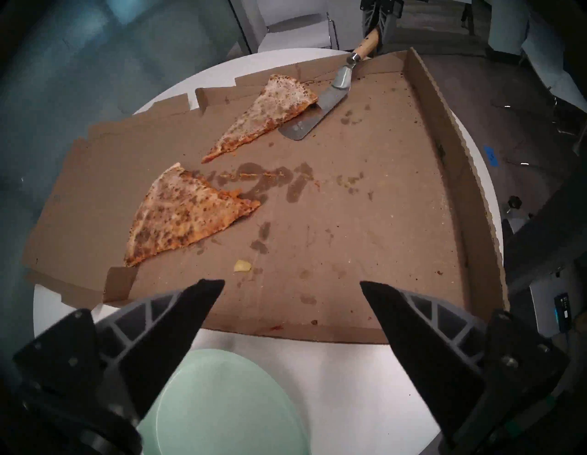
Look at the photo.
* **camera-to-pixel (467, 192) distance (centimeters):** 20
* **Euclidean distance pixel (74, 256) to pixel (239, 169) (centimeters):** 37
* **range pixel (383, 278) to pixel (314, 241) (centimeters):** 8
* **measured depth of pixel (399, 391) (centimeters):** 17
* **pixel (172, 339) vs pixel (74, 256) farther:** pixel (74, 256)
* **further back: pixel (314, 241) or pixel (239, 169):** pixel (239, 169)
* **pixel (172, 339) distance from pixel (399, 391) (centimeters):** 19
